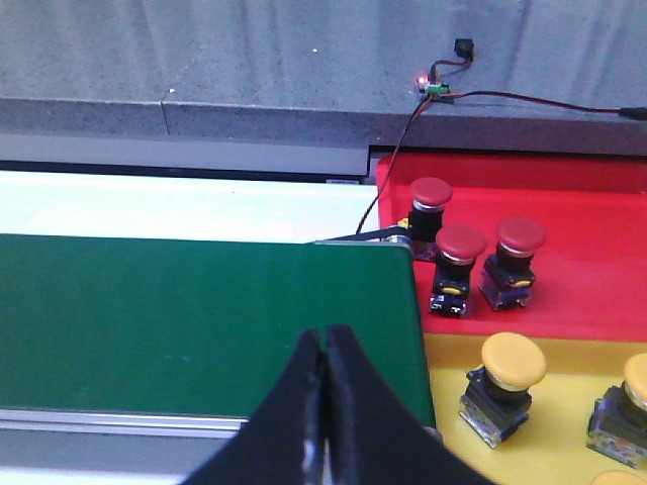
[INFO] estimated depth of pixel (399, 467): 63 millimeters
[INFO] farther of pixel (619, 299) and pixel (48, 307): pixel (619, 299)
[INFO] pixel (116, 224) distance from lens: 520 millimeters
[INFO] camera depth of pixel (449, 407): 361 millimeters
[INFO] lens-to-pixel (128, 265) distance: 372 millimeters
[INFO] viewer distance to pixel (429, 213): 438 millimeters
